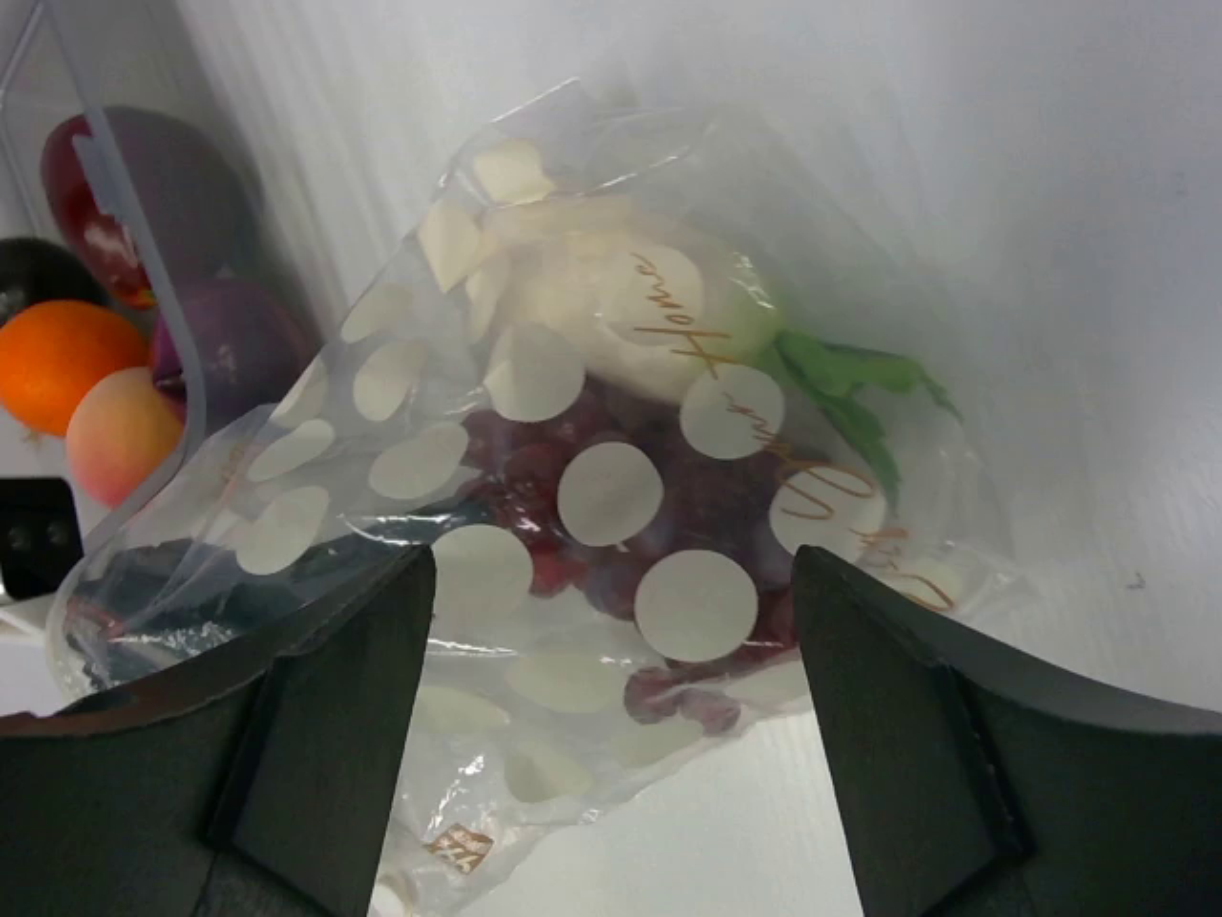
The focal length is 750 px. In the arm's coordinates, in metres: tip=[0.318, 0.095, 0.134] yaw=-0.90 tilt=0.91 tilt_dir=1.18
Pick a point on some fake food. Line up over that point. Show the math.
Fake food: pixel (707, 507)
Going straight down, the gripper lands at: (707, 526)
Offset right in the image ≈ -0.001 m
Offset up in the image ≈ 0.005 m
Image right, in the arm's axes = (cos(yaw), sin(yaw)) = (cos(-0.90), sin(-0.90)) = (0.622, -0.783)
Image up, in the arm's axes = (-sin(yaw), cos(yaw)) = (0.783, 0.622)
Move = offset right * image right + offset up * image up = -0.001 * (0.622, -0.783) + 0.005 * (0.783, 0.622) = (0.003, 0.004) m
Goal = tip + move = (0.318, 0.095) + (0.003, 0.004) = (0.321, 0.099) m
Length of the move = sqrt(0.003^2 + 0.004^2) = 0.005 m
Lined up before moving (within 0.02 m)? 0.005 < 0.02, so yes
